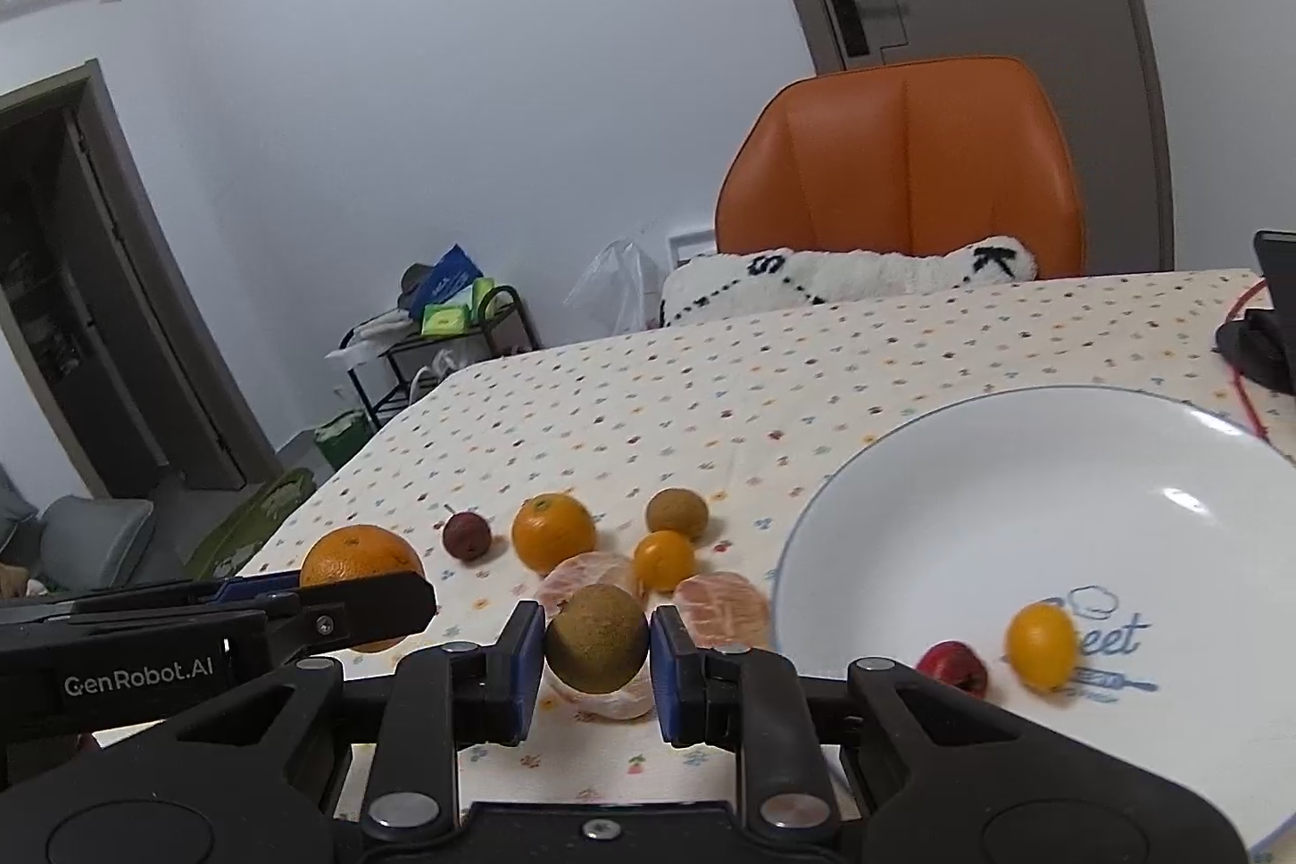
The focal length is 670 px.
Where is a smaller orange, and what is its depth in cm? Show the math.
Position in the image: (663, 556)
Edge pixels: (637, 574), (692, 546)
Size in pixels = sqrt((692 - 637)^2 + (574 - 546)^2) = 62 px
Physical size: about 2.5 cm
Depth = focal length * physical size / size in pixels = 670 * 2.5 / 62 = 27.0 cm
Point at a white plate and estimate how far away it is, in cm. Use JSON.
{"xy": [1144, 511], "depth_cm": 19.2}
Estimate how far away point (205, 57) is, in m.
1.843
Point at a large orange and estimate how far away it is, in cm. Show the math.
Position in the image: (554, 528)
Edge pixels: (514, 549), (587, 511)
Size in pixels = sqrt((587 - 514)^2 + (549 - 511)^2) = 82 px
Physical size: about 3.8 cm
Depth = focal length * physical size / size in pixels = 670 * 3.8 / 82 = 31.0 cm
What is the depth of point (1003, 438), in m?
0.234
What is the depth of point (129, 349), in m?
2.539
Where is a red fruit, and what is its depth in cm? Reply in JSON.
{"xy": [951, 660], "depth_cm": 16.4}
